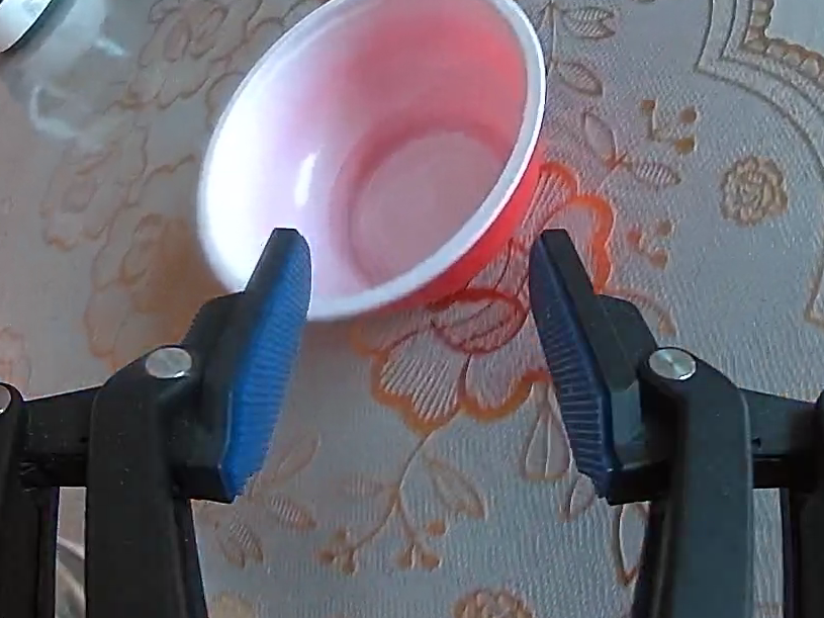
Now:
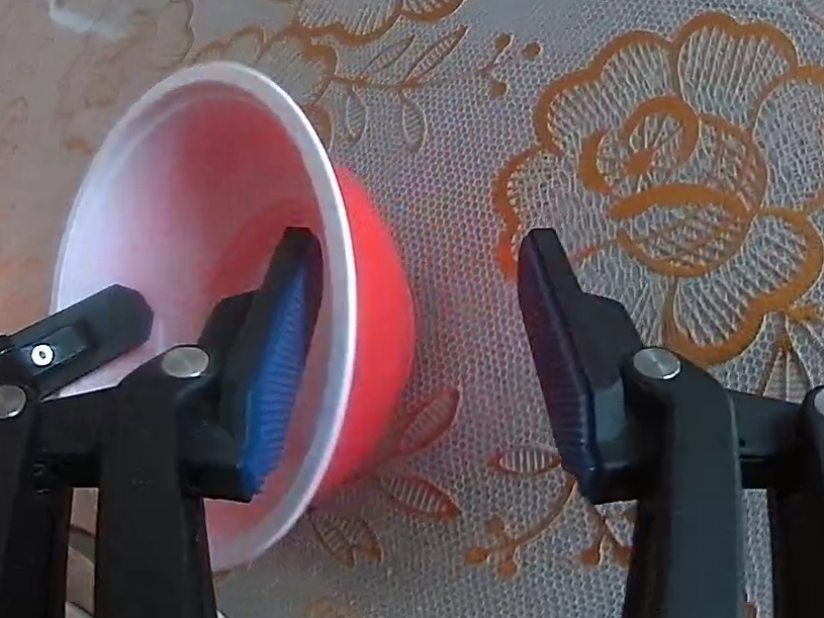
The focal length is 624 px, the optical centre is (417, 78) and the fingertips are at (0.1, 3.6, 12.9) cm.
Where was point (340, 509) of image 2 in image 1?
[237, 521]
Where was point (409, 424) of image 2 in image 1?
[285, 457]
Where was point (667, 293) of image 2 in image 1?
[462, 367]
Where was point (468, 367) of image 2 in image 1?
[326, 417]
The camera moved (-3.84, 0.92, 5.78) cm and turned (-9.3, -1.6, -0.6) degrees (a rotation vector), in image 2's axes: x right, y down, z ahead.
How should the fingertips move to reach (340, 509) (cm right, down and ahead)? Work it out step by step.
Match in image 1: (237, 521)
Lens distortion: too large to triangulate
Depth: about 13.6 cm
Right of the camera: about -2.1 cm
Down from the camera: about 11.5 cm
Offset = (right, down, depth) - fingertips = (-2.1, 11.5, 13.6) - (0.1, 3.6, 12.9) = (-2.2, 7.9, 0.7) cm
Is that point where the fingertips would close? no
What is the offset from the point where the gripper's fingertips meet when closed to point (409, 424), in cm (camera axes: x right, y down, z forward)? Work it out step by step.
Match in image 1: (285, 457)
Lens distortion: too large to triangulate
Depth: about 14.0 cm
Right of the camera: about -0.2 cm
Down from the camera: about 8.7 cm
Offset = (right, down, depth) - fingertips = (-0.2, 8.7, 14.0) - (0.1, 3.6, 12.9) = (-0.3, 5.1, 1.1) cm
Is that point where the fingertips would close? no
